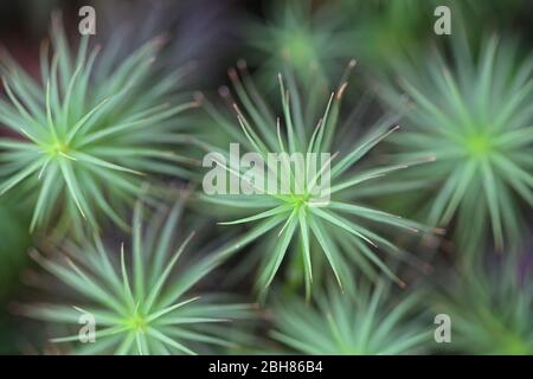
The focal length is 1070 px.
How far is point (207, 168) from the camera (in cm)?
8.4
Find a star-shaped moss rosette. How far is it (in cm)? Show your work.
Location: (308, 198)
Opposite edges: (223, 89), (400, 283)
Span in pixels = √((400 − 223)² + (283 − 89)²) = 263 px
Real span ≈ 2.0 cm
Depth = focal length × real span / span in pixels = 1070 × 2.0 / 263 = 8.1 cm
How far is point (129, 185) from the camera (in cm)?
8.4
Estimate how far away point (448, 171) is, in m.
0.085
